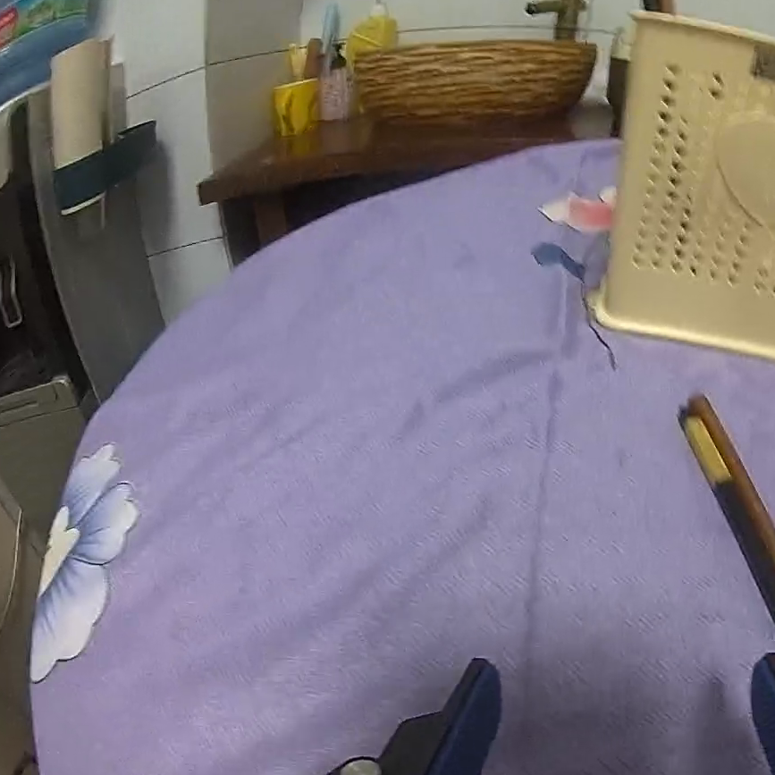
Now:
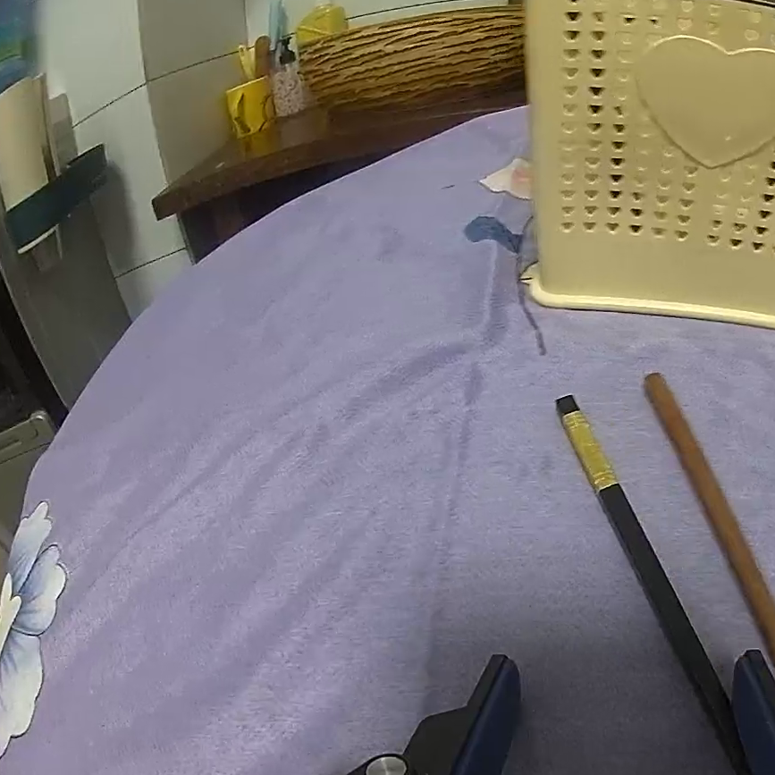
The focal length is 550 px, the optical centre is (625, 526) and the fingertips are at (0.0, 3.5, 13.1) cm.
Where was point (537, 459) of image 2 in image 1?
[612, 453]
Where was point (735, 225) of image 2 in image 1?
out of view
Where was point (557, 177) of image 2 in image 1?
[637, 220]
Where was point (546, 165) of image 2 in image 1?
[629, 209]
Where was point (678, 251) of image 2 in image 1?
[728, 294]
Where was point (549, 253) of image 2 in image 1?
[619, 284]
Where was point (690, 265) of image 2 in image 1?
[737, 306]
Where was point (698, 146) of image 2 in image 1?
[757, 207]
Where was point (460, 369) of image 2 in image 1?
[542, 372]
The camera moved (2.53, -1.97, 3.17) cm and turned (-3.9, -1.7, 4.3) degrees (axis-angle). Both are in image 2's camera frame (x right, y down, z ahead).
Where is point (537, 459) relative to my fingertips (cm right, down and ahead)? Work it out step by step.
Same point in image 1: (612, 453)
Lens distortion: small
Without the rotation = (612, 453) rotated by (3.9, 1.7, -4.3) degrees = (621, 415)
Shift in x = 621 − 537 = 84 px
Pixels from centre = 621 − 625 = -4 px
Depth = (focal length × move right − pixels from centre × move ahead) / shift = (550 × 2.53 − (-4) × 3.17) / 84 = (1391.5 − (-12.68)) / 84 = 1404.18 / 84 = 16.7 cm
Right of the camera = (x − centre x) × depth / focal length = (537 − 625) × 16.7 / 550 = -2.7 cm
Down from the camera = (y − centre y) × depth / focal length = (459 − 526) × 16.7 / 550 = -2.0 cm
From the fingertips = (right, down, depth) − fingertips = (-2.7, -2.0, 16.7) − (0.0, 3.5, 13.1) = (-2.7, -5.5, 3.6) cm
Would the fingertips close on that exact spot? no
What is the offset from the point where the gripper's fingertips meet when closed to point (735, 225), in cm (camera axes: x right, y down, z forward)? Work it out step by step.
Same point in image 1: out of view, so can't triangulate
Depth ≈ 18.6 cm
Right of the camera ≈ 4.2 cm
Down from the camera ≈ -11.6 cm
From the fingertips = (right, down, depth) − fingertips = (4.2, -11.6, 18.6) − (0.0, 3.5, 13.1) = (4.2, -15.1, 5.5) cm
Would the fingertips close on that exact spot? no
